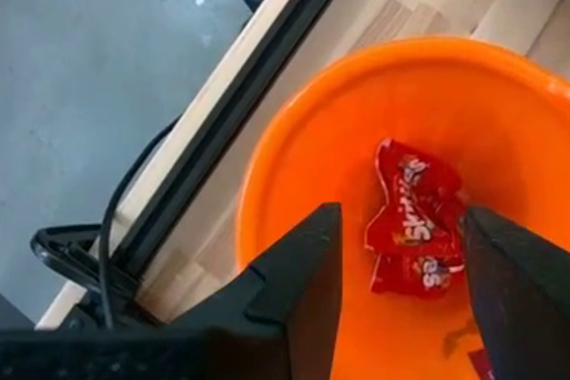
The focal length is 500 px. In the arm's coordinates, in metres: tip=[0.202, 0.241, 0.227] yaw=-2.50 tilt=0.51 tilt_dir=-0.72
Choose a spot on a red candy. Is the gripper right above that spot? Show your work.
Red candy: pixel (414, 240)
Where the gripper would land: (415, 219)
Offset right in the image ≈ -0.001 m
Offset up in the image ≈ -0.013 m
Image right, in the arm's axes = (cos(yaw), sin(yaw)) = (cos(-2.50), sin(-2.50)) = (-0.801, -0.598)
Image up, in the arm's axes = (-sin(yaw), cos(yaw)) = (0.598, -0.801)
Move = offset right × image right + offset up × image up = -0.001 × (-0.801, -0.598) + (-0.013) × (0.598, -0.801) = (-0.007, 0.011) m
New position = tip + move = (0.202, 0.241) + (-0.007, 0.011) = (0.195, 0.252) m
Distance to move = √((-0.007)² + 0.011²) = 0.013 m
Lined up (within 0.02 m)? 0.013 < 0.02, so yes
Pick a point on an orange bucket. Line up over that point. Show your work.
Orange bucket: pixel (444, 94)
Where the gripper would land: (415, 219)
Offset right in the image ≈ 0.017 m
Offset up in the image ≈ 0.061 m
Image right, in the arm's axes = (cos(yaw), sin(yaw)) = (cos(-2.50), sin(-2.50)) = (-0.801, -0.598)
Image up, in the arm's axes = (-sin(yaw), cos(yaw)) = (0.598, -0.801)
Move = offset right × image right + offset up × image up = 0.017 × (-0.801, -0.598) + 0.061 × (0.598, -0.801) = (0.023, -0.059) m
New position = tip + move = (0.202, 0.241) + (0.023, -0.059) = (0.225, 0.182) m
Distance to move = √(0.023² + (-0.059)²) = 0.063 m
Lined up before moving (within 0.02 m)? 0.063 ≥ 0.02, so no
